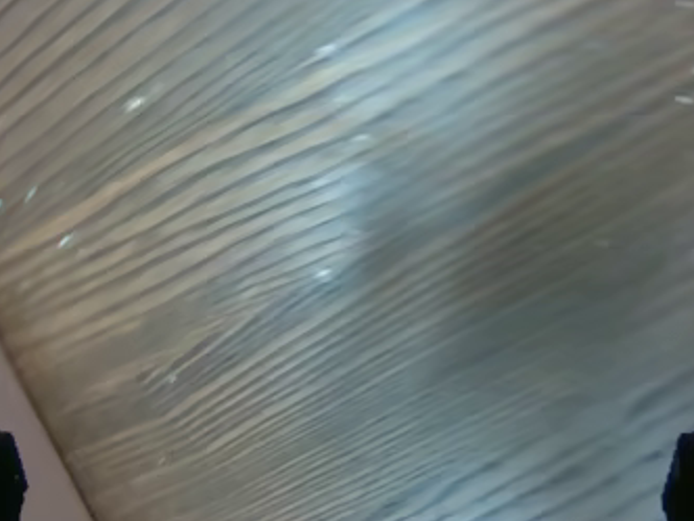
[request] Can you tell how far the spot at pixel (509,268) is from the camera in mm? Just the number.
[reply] 251
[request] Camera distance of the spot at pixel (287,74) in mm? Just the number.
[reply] 250
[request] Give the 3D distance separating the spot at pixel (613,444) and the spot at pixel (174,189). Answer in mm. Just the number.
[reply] 193
